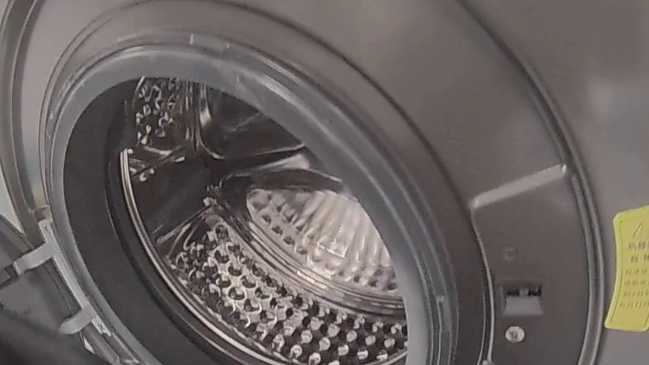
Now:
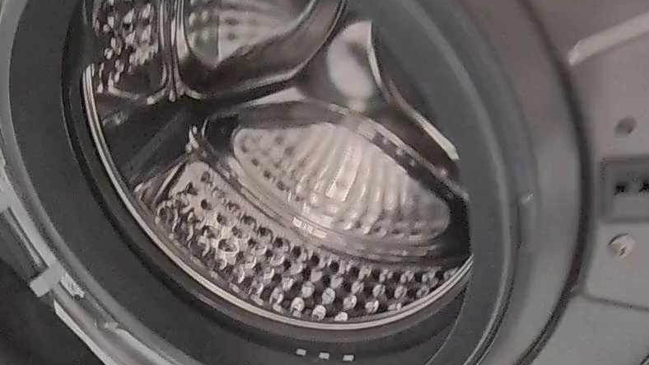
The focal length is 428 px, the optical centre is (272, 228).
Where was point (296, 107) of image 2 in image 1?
[302, 175]
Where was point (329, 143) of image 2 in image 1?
[331, 206]
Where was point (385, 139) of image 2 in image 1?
hidden
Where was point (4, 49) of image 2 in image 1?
[59, 138]
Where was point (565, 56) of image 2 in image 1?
[468, 203]
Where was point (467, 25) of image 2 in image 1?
[397, 179]
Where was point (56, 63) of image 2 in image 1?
[98, 145]
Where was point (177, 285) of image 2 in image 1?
[191, 330]
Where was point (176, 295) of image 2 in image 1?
[190, 338]
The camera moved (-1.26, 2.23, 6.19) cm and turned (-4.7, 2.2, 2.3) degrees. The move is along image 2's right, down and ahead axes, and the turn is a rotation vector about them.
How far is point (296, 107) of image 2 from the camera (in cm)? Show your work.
Match in image 1: (302, 175)
Lens distortion: small
With the camera's turn undone = (302, 175) rotated by (4.7, -2.2, -2.3) degrees = (283, 138)
Shift in y = 138 - 107 = 31 px
Pixels from centre = 138 - 228 = -90 px
Depth = (focal length * move down - pixels from centre * move ahead) / shift = (428 * 2.23 - (-90) * 6.19) / 31 = (954.44 - (-557.1)) / 31 = 1511.54 / 31 = 48.8 cm
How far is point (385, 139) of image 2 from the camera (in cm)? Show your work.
Match in image 1: hidden, so can't triangulate
Estimated depth: about 45.6 cm
